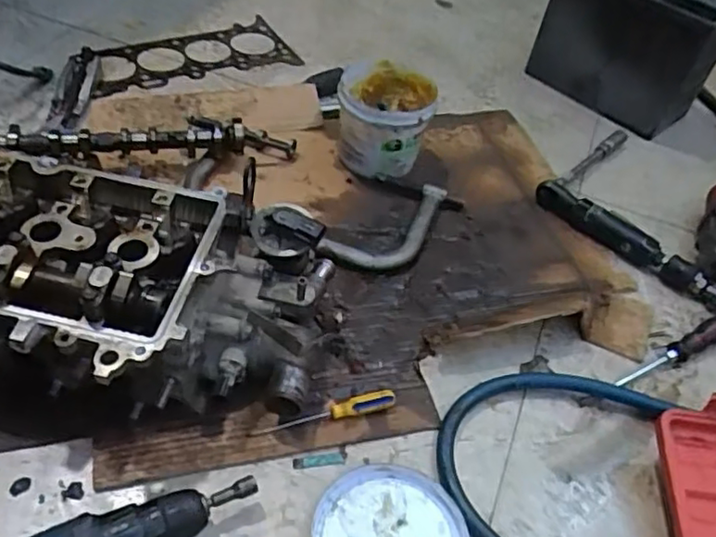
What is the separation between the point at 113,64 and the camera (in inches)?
36.10

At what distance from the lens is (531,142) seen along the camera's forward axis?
93.0cm

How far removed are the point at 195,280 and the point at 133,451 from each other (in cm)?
15.6

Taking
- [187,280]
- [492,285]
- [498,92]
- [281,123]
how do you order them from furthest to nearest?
1. [498,92]
2. [281,123]
3. [492,285]
4. [187,280]

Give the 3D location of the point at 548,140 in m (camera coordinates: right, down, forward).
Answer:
(0.281, -0.190, 0.952)

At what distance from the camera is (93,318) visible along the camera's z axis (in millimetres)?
463

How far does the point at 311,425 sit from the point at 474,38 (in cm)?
84.9

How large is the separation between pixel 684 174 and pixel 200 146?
666mm

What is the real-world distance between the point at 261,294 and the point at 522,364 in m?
0.277

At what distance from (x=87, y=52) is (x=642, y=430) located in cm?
85.4

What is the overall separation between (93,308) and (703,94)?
0.983 meters

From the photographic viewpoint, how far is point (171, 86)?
2.940ft

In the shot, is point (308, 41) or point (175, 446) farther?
point (308, 41)

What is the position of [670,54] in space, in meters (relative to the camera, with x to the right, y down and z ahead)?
(0.440, -0.303, 0.917)

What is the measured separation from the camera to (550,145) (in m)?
0.939

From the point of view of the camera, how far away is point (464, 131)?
923 mm

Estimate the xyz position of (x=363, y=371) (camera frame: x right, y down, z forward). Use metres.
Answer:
(0.005, 0.099, 0.611)

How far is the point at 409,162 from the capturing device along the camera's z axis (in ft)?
2.667

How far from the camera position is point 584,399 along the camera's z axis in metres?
0.626

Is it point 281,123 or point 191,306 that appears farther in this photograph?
point 281,123

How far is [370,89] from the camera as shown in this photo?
83.1 cm

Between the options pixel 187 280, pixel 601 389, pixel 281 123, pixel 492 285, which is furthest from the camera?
pixel 281 123

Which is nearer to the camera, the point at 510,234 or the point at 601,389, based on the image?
the point at 601,389
